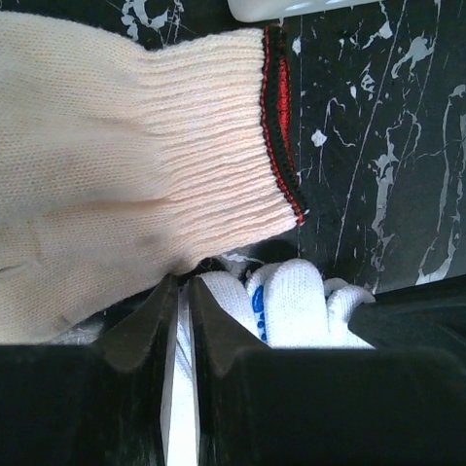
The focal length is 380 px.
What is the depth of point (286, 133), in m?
0.145
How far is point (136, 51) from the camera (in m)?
0.123
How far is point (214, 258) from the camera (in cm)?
15.6
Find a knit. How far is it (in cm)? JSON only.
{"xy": [62, 158], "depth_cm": 11.4}
